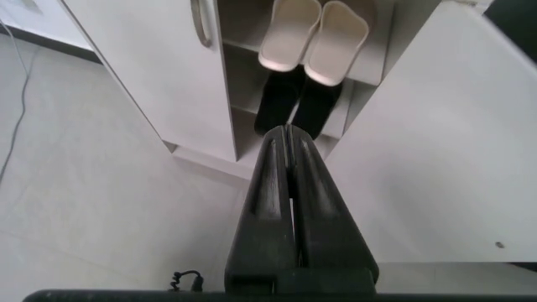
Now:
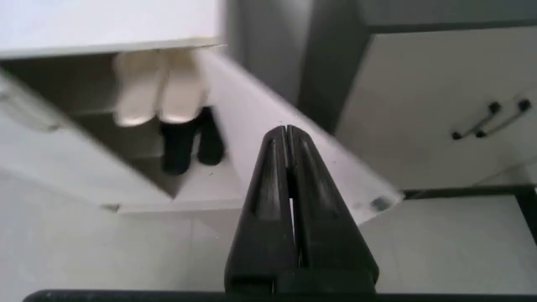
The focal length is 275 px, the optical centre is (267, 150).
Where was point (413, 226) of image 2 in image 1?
[471, 264]
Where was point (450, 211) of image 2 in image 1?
[518, 266]
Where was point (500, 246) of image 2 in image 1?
out of view
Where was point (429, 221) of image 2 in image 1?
[490, 267]
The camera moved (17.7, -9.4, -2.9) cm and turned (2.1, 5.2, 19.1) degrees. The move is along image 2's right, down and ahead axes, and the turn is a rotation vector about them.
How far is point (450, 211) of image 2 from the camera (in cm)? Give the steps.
Same point in image 1: (518, 266)
Lens distortion: small
Without the rotation = (518, 266) rotated by (-2.1, -5.2, -19.1) degrees = (501, 189)
Disparity in x = 501 − 450 = 51 px
Pixels from centre = 501 − 267 = 234 px
Depth = (focal length × move right − pixels from centre × move ahead) ÷ disparity = (275 × 17.7 − 234 × (-2.9)) ÷ 51 = (4867.5 − (-678.6)) ÷ 51 = 5546.1 ÷ 51 = 108.7 cm
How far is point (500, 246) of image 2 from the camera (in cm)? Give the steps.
Same point in image 1: out of view, so can't triangulate
Estimated depth ≈ 100.9 cm
